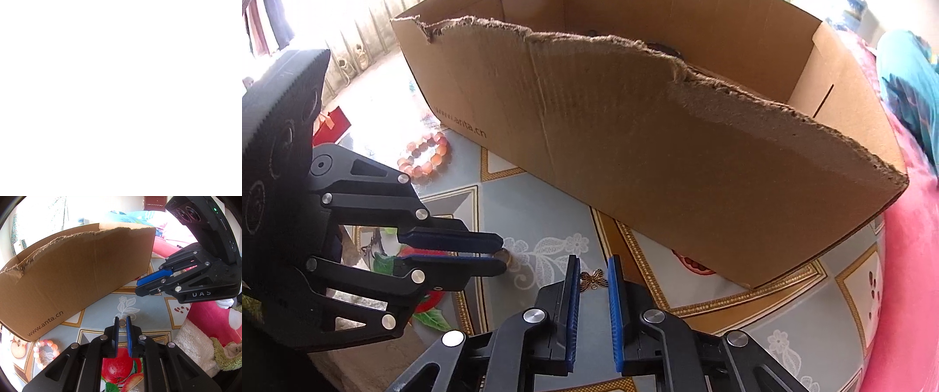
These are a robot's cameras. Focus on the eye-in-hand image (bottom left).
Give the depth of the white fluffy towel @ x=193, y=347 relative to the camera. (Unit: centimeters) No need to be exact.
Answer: 10
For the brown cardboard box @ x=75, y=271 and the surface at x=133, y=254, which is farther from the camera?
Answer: surface at x=133, y=254
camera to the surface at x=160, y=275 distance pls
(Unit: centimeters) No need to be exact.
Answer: 12
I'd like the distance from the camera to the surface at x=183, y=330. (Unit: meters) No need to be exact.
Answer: 0.12
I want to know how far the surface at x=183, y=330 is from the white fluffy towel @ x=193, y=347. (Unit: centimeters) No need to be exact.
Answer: 4
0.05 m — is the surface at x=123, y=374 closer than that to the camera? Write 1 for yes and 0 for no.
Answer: 0
